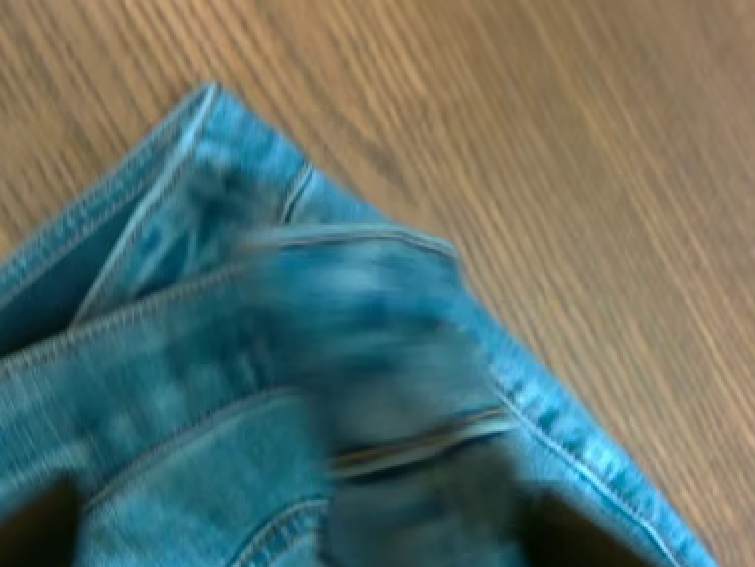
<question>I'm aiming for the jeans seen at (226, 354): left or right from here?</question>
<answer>Left</answer>
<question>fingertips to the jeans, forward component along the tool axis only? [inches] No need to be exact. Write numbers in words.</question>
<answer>Four inches</answer>
